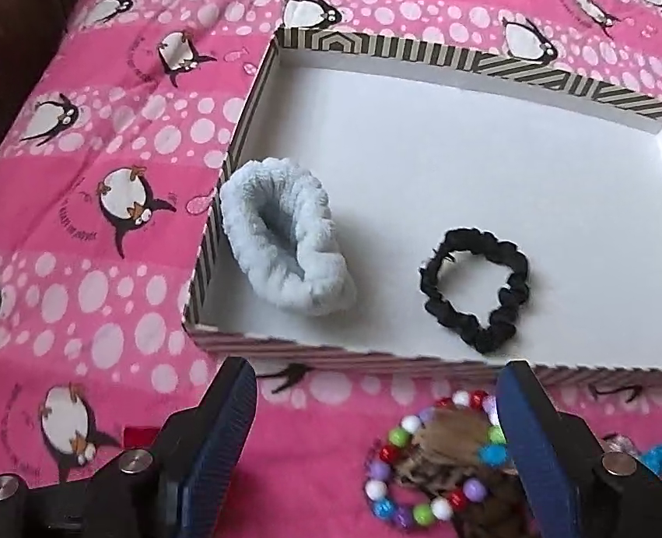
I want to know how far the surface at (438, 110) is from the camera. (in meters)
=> About 0.323 meters.
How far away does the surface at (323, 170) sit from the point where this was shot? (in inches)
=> About 11.5 inches.
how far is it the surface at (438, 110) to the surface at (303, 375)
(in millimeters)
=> About 208 millimeters.
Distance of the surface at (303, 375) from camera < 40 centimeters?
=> Yes.
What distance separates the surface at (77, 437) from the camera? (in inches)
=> About 8.2 inches.
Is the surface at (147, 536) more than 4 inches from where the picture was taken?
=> No.
